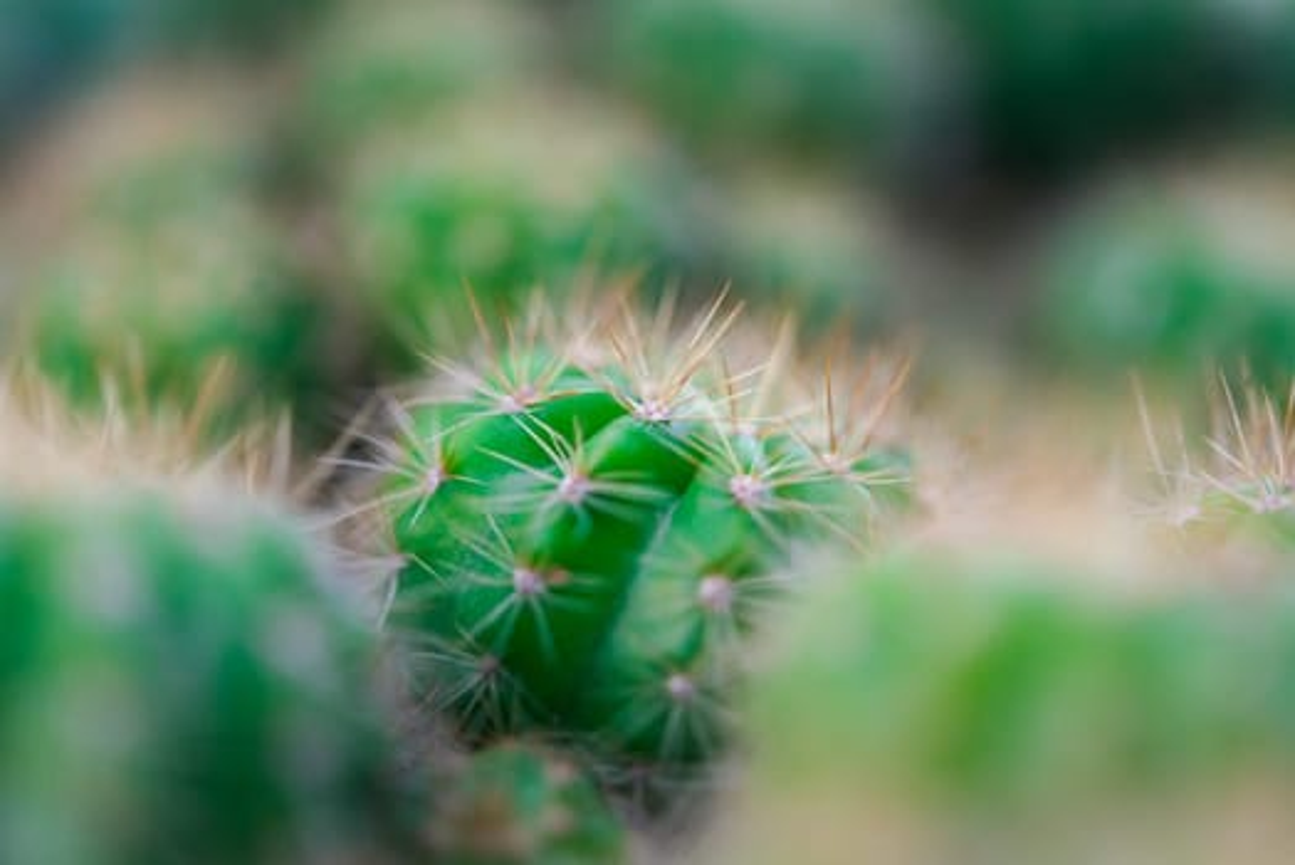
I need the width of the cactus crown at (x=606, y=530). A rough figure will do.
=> 46 mm
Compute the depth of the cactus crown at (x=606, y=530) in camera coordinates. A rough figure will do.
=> 229 mm
